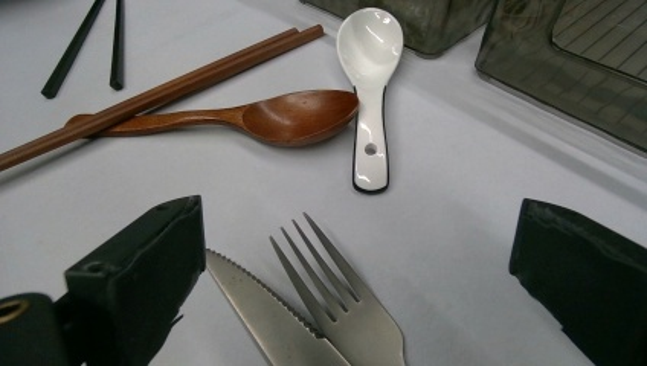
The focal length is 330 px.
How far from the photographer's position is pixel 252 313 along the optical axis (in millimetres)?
127

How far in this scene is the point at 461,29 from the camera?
0.716 feet

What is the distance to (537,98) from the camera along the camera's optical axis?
0.181 meters

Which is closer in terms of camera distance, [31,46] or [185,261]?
[185,261]

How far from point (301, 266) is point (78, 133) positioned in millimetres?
159

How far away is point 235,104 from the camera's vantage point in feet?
0.688

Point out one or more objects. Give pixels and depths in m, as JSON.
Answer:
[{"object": "ceramic spoon", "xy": [370, 69], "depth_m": 0.207}, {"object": "fork", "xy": [336, 293], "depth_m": 0.132}, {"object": "serrated knife", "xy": [263, 313], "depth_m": 0.127}, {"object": "wooden spoon", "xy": [293, 116], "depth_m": 0.178}]

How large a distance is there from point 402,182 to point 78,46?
0.300 m

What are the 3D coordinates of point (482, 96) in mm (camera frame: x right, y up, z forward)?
(92, 50, 191)

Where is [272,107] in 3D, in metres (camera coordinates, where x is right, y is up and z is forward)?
(-0.028, 0.042, 0.184)

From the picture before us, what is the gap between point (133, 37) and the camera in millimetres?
284

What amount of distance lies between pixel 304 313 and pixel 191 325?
0.147 feet

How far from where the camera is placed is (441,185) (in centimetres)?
15.7

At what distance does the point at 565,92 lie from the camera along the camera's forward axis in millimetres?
168

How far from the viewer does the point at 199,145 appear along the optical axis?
0.191m

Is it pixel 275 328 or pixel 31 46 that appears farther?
pixel 31 46

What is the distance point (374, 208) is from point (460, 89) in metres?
0.099

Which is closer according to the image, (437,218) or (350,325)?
(350,325)
